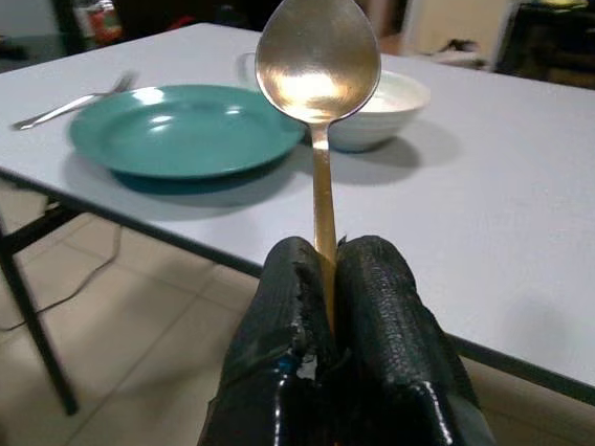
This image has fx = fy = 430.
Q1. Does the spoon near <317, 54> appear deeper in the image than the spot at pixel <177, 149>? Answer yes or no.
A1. No.

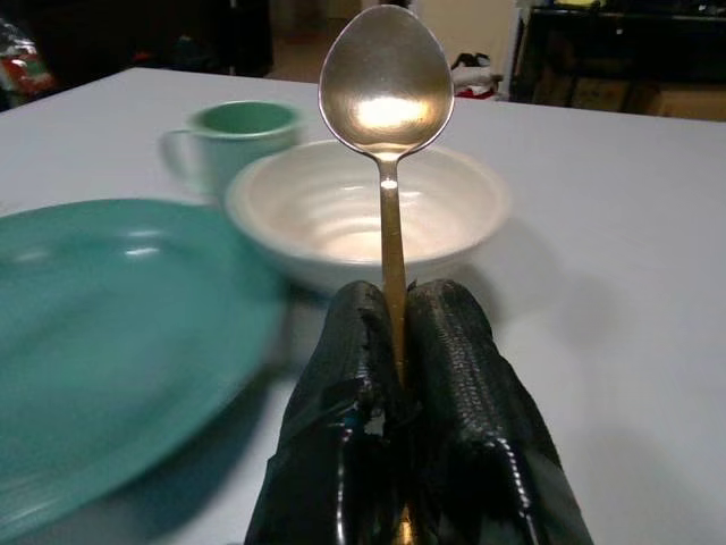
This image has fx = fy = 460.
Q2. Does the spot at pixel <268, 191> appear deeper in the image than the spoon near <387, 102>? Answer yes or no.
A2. Yes.

